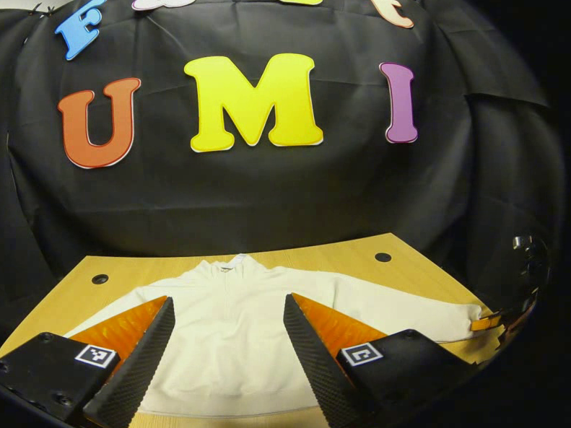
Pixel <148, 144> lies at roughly 48.6 centimeters from the camera.
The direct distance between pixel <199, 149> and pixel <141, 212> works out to 26.3 centimeters.
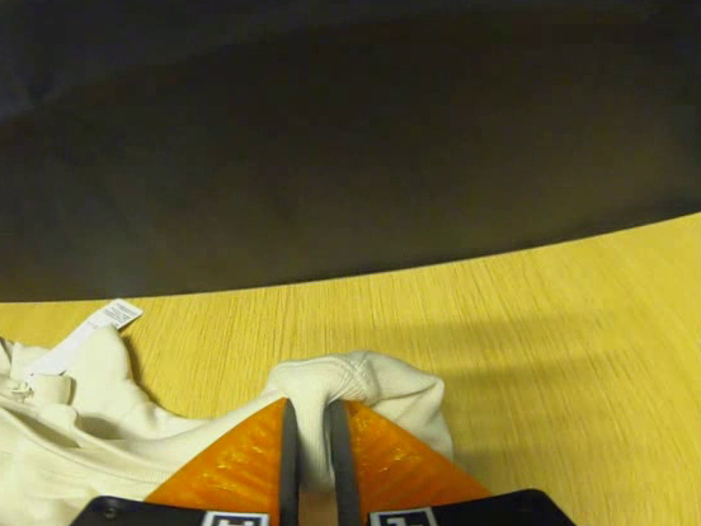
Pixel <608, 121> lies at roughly 20.0 centimeters from the camera.
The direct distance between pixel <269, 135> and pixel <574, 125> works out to 17.7 centimeters.
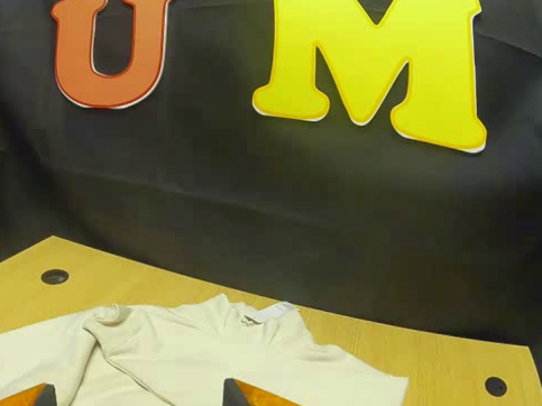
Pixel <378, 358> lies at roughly 52.9 centimeters from the camera.
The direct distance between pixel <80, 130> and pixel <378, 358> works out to 74.7 centimeters.
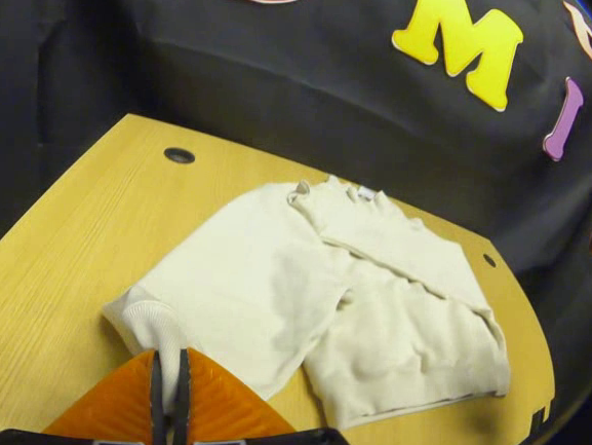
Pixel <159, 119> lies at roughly 60.5 centimeters from the camera.
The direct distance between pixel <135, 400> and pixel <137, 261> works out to 21.5 centimeters.
